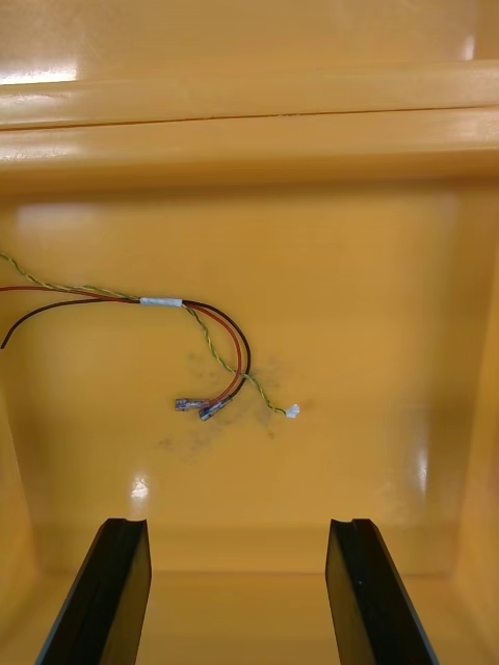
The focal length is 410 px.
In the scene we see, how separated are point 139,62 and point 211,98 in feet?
0.273

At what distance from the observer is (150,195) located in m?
0.223

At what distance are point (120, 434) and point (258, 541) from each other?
12.1 cm

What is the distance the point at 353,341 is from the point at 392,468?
9.1cm

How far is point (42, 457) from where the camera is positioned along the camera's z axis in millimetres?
271

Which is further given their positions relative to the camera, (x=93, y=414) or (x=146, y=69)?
(x=93, y=414)

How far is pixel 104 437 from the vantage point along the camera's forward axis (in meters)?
0.265

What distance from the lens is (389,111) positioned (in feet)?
0.490

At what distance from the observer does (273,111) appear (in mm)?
151

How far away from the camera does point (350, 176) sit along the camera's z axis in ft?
0.648

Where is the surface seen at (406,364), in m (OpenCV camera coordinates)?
(0.099, 0.019, 0.244)

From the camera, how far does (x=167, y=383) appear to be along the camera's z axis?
9.96 inches

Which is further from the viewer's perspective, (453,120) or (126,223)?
(126,223)

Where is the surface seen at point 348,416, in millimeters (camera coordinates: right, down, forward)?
(67, 52, 254)

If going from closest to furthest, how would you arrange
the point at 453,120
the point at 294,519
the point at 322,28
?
the point at 453,120
the point at 322,28
the point at 294,519

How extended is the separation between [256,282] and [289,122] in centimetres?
9.6

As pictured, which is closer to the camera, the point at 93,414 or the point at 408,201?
the point at 408,201

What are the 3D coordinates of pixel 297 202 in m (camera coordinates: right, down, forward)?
(0.031, -0.070, 0.220)

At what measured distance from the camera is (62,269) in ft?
0.774

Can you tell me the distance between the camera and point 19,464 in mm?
273

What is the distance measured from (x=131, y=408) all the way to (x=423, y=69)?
0.226 m

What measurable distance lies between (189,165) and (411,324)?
0.502 ft

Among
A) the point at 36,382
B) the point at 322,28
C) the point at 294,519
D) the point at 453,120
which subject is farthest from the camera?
the point at 294,519
